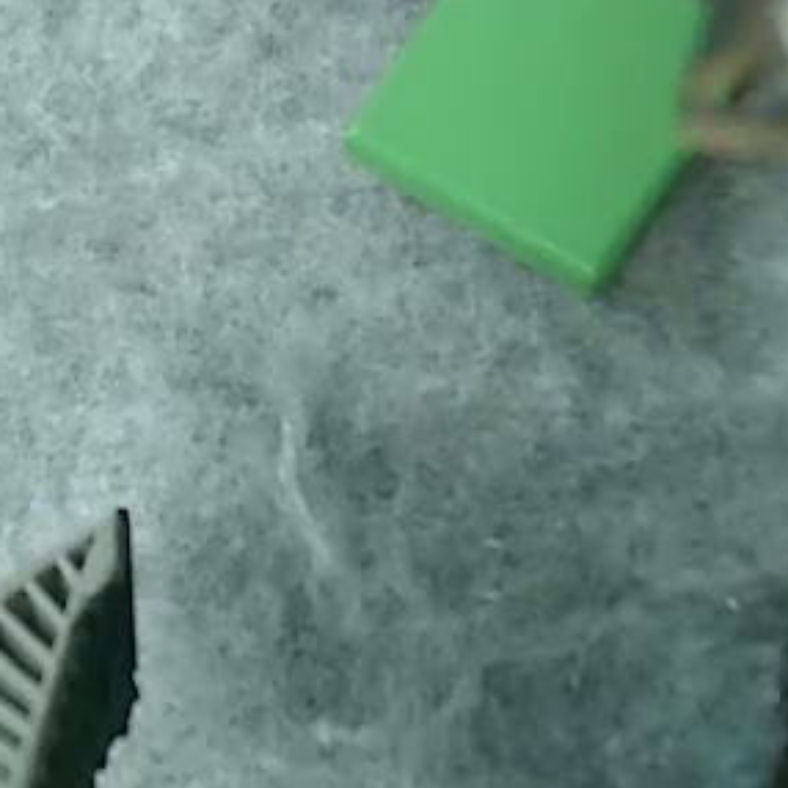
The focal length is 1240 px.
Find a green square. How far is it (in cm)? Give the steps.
Position in the image: (522, 111)
Opposite edges: (424, 20), (676, 168)
Apparent size = √((676 − 424)² + (168 − 20)²) = 292 px
True size ≈ 3.4 cm
Distance from the camera = focal length × true size / apparent size = 1240 × 3.4 / 292 = 14.4 cm
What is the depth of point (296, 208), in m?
0.159
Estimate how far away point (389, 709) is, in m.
0.145
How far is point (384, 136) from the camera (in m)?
0.147
